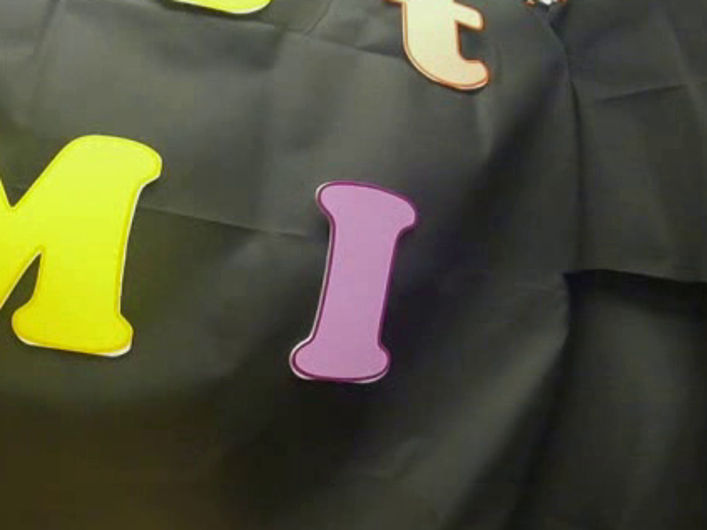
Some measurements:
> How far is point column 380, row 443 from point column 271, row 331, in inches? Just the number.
11.2
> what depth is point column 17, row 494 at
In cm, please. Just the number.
55.6
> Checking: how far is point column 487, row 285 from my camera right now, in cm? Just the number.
92.7
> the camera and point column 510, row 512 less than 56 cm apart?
No
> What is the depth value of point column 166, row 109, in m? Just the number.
0.706
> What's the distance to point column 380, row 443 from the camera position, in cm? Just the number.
81.8
